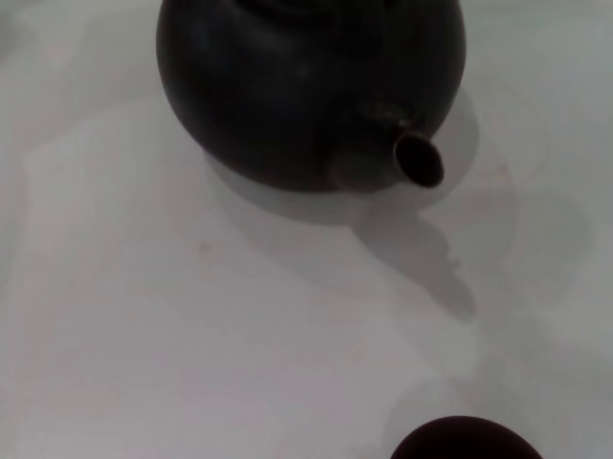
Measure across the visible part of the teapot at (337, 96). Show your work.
Physical size ≈ 12.1 cm
Endpoints: (167, 96), (455, 96)
Apparent size = 455 − 167 = 288 px
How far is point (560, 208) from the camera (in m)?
0.277
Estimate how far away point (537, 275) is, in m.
0.257
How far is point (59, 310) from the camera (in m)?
0.241
